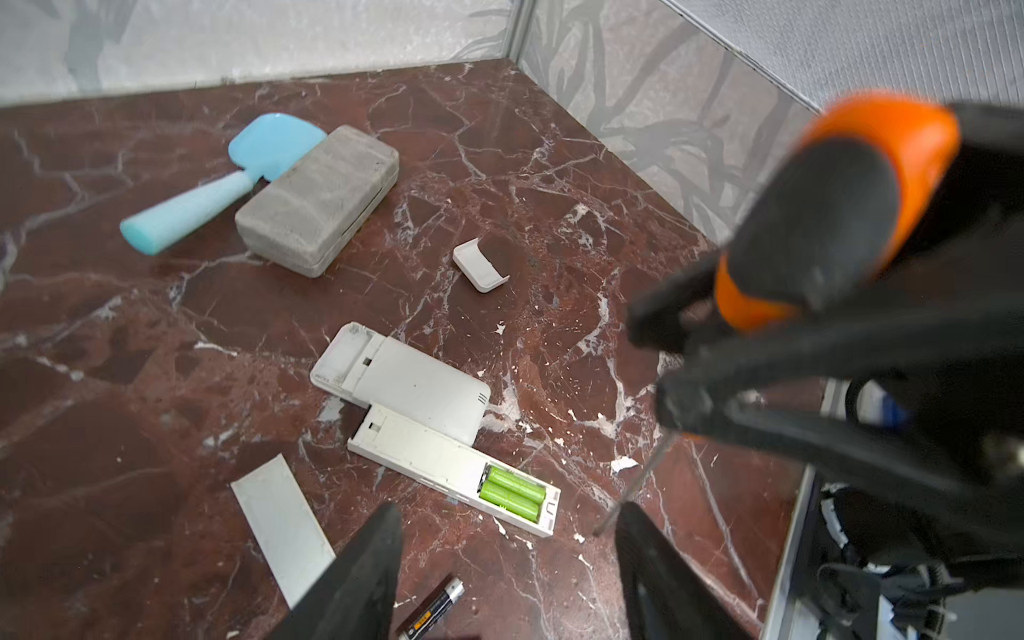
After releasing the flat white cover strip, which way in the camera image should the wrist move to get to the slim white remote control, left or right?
Right

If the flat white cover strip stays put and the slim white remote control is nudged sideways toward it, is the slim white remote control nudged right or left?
Left

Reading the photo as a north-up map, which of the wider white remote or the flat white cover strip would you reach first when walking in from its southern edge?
The flat white cover strip

